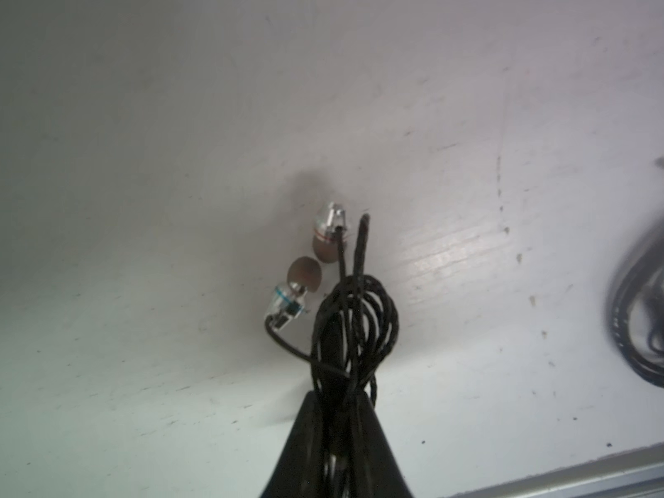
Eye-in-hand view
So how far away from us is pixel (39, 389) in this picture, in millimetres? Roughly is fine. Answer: 127 mm
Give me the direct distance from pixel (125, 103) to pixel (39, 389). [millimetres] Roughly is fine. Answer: 125 mm
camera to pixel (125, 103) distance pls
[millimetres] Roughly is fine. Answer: 93 mm
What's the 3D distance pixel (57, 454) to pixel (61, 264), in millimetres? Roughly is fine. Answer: 95 mm
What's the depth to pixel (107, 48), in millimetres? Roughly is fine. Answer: 88 mm
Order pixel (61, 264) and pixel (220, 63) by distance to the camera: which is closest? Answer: pixel (220, 63)
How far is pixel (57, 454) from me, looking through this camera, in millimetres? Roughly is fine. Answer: 138 mm
